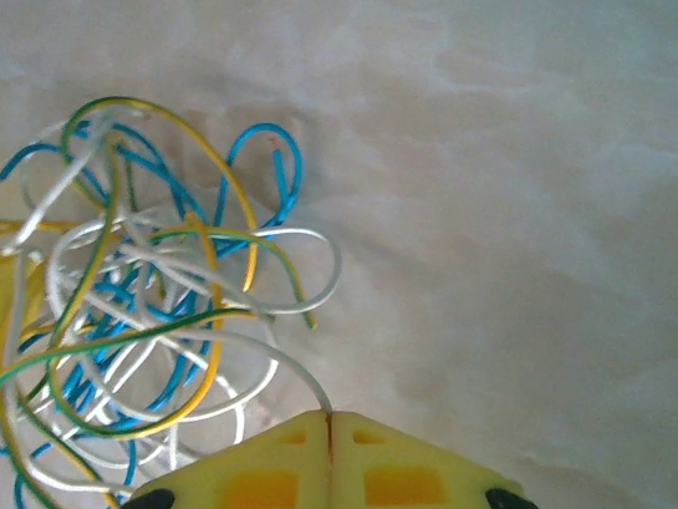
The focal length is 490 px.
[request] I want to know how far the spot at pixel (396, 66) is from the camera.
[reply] About 11.7 cm from the camera.
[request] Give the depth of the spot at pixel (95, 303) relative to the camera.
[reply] It's roughly 13.0 cm from the lens.
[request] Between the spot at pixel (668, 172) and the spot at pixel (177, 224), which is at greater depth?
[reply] The spot at pixel (177, 224) is further.
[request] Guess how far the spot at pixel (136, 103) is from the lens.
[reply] Estimated at 15.1 cm.
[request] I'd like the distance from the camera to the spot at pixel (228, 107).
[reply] Close to 13.7 cm.
